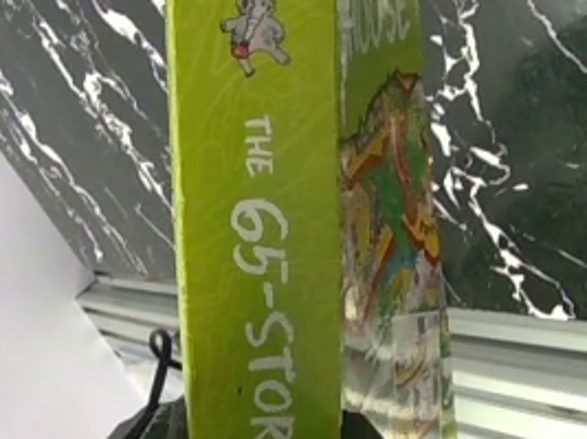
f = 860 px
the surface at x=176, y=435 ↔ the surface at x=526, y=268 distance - 0.249 meters
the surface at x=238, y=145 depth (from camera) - 0.116 meters
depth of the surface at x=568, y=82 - 0.276 meters
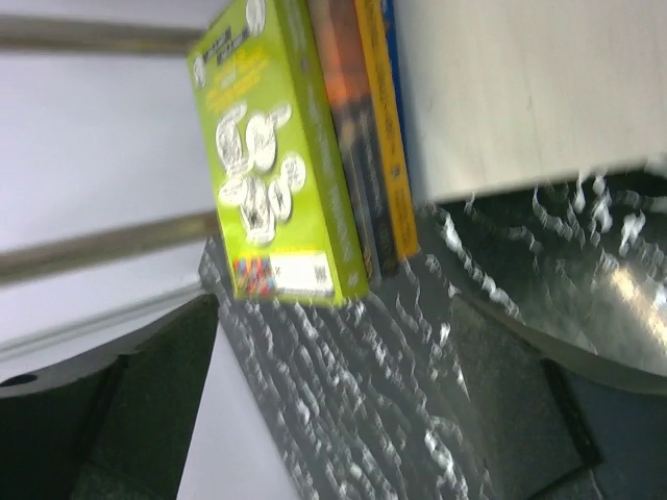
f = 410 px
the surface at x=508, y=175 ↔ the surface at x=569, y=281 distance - 0.108 meters
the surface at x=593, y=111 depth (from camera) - 0.191 meters
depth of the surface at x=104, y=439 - 0.078 meters
